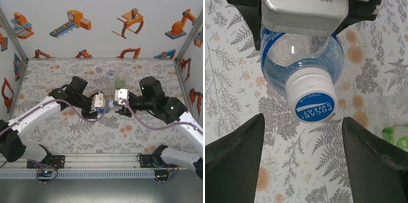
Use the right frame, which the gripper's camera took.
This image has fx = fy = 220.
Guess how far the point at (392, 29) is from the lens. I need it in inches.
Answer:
21.4 inches.
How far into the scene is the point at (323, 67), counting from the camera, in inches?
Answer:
6.0 inches.
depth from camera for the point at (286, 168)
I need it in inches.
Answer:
16.6 inches.
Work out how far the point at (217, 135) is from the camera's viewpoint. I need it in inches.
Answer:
15.3 inches.
